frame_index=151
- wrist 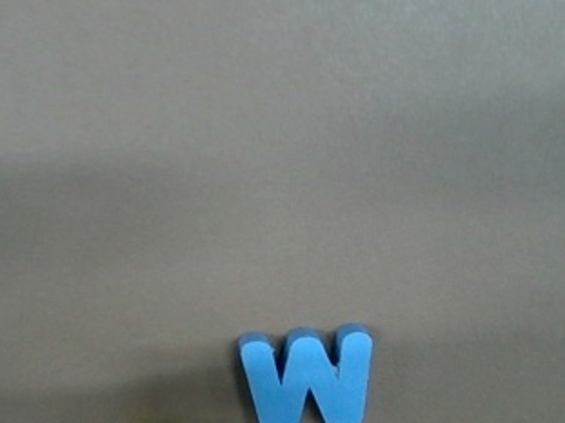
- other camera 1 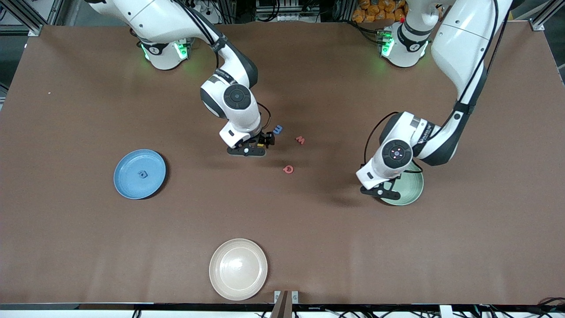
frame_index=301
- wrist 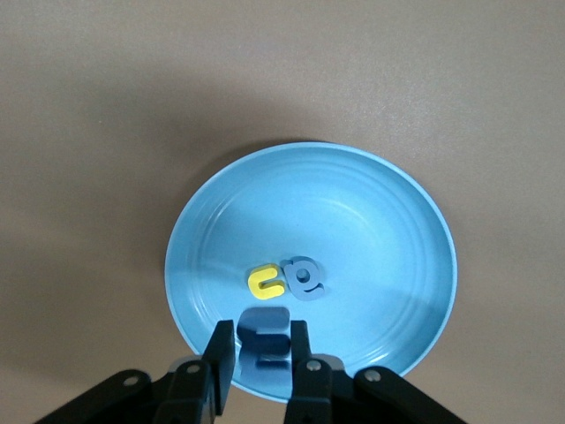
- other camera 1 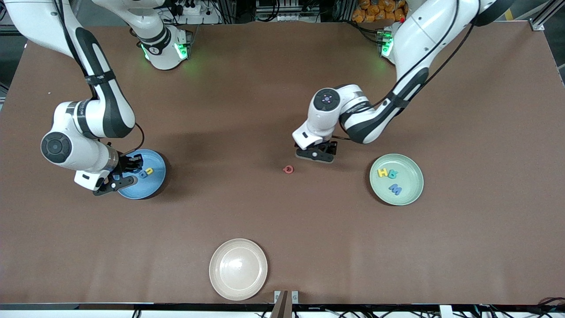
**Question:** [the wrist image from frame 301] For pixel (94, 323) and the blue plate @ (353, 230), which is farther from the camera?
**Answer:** pixel (94, 323)

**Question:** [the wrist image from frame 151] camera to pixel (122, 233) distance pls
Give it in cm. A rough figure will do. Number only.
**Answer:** 20

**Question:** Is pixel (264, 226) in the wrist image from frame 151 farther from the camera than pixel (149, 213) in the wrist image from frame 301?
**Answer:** no

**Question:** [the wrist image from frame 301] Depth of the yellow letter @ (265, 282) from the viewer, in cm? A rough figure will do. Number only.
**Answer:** 25

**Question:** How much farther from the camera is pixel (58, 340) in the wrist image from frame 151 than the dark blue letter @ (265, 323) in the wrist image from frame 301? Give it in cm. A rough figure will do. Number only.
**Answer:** 6

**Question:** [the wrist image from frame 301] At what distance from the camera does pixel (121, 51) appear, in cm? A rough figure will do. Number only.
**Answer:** 22

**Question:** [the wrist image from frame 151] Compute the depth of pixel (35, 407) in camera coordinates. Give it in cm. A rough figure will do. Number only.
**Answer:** 21

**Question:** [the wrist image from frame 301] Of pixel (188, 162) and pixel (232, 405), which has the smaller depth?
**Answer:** pixel (188, 162)

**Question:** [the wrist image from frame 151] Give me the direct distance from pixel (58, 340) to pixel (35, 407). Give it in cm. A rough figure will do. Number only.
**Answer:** 2

